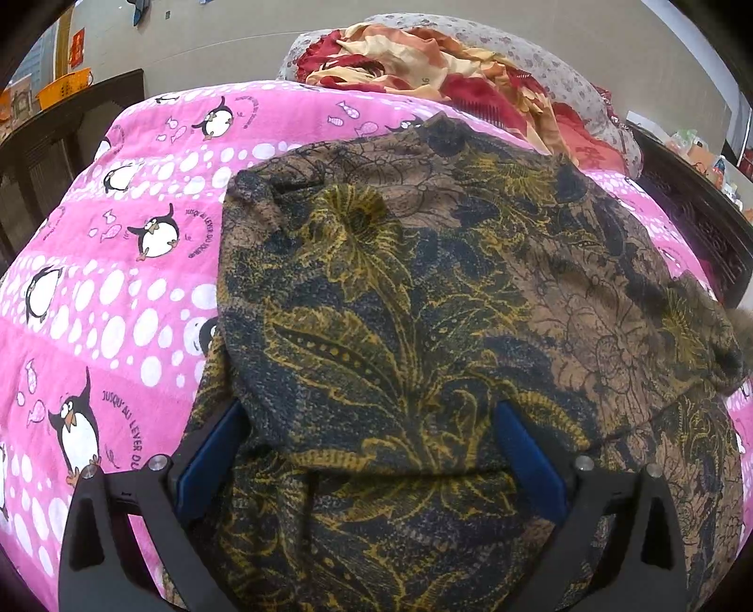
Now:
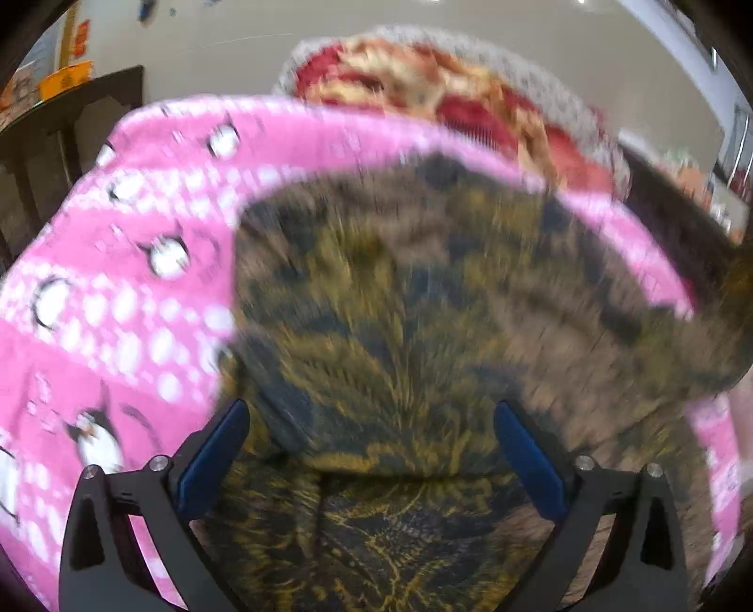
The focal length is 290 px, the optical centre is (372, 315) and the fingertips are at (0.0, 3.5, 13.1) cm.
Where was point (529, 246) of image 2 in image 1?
[546, 213]
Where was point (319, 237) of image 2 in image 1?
[314, 203]
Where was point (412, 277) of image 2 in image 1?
[420, 245]
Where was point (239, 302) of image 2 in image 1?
[223, 277]
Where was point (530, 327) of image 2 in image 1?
[554, 297]
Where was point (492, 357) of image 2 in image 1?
[514, 330]
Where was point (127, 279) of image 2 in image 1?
[116, 263]
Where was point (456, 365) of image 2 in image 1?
[472, 340]
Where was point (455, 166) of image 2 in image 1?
[461, 129]
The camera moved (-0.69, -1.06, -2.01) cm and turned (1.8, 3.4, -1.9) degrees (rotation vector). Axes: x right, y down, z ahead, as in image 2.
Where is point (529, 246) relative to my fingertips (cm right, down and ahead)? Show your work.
In image 1: (546, 213)
Lens distortion: too large to triangulate
Estimated depth ≈ 21.4 cm
Right of the camera ≈ 13.2 cm
Down from the camera ≈ -5.8 cm
Offset = (right, down, depth) - fingertips = (13.2, -5.8, 21.4) - (0.0, 3.5, 13.1) = (13.2, -9.3, 8.3) cm
Would the fingertips close on that exact spot? no
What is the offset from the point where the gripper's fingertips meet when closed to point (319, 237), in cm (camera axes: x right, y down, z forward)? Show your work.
In image 1: (314, 203)
Lens distortion: too large to triangulate
Estimated depth ≈ 16.6 cm
Right of the camera ≈ -3.2 cm
Down from the camera ≈ -4.6 cm
Offset = (right, down, depth) - fingertips = (-3.2, -4.6, 16.6) - (0.0, 3.5, 13.1) = (-3.2, -8.1, 3.5) cm
Would the fingertips close on that exact spot? no
